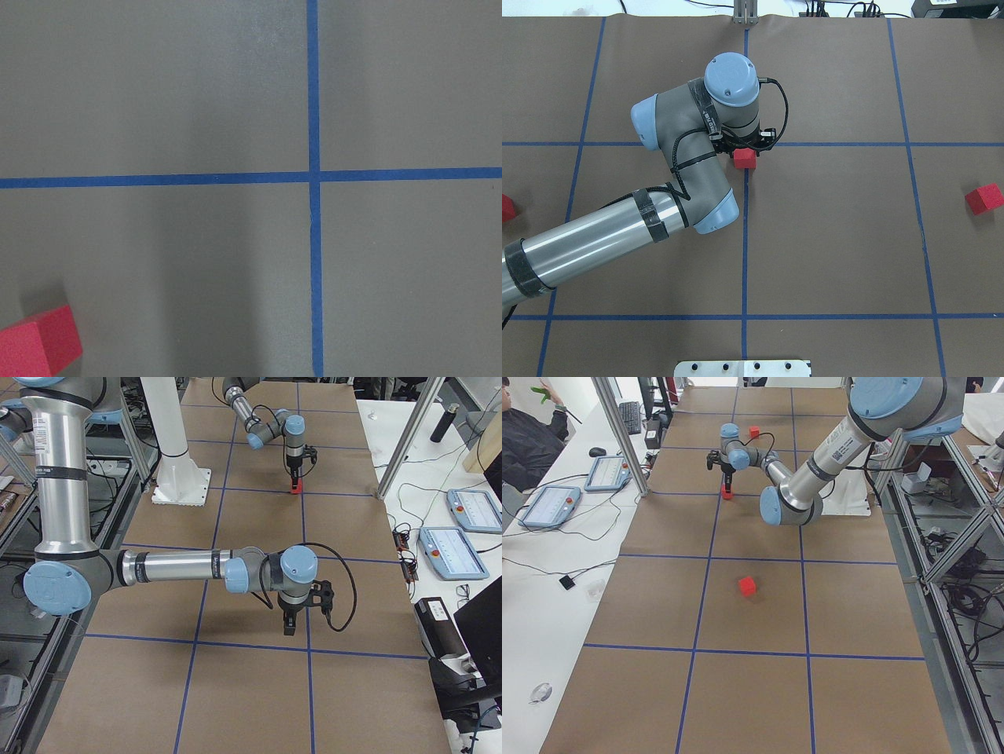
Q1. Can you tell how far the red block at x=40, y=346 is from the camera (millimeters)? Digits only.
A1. 309

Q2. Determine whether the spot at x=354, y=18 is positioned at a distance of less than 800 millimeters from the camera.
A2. Yes.

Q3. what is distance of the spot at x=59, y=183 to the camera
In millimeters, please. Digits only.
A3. 362

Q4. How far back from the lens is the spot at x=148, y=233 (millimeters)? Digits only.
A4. 355

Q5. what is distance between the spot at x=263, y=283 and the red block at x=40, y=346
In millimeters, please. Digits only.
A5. 202

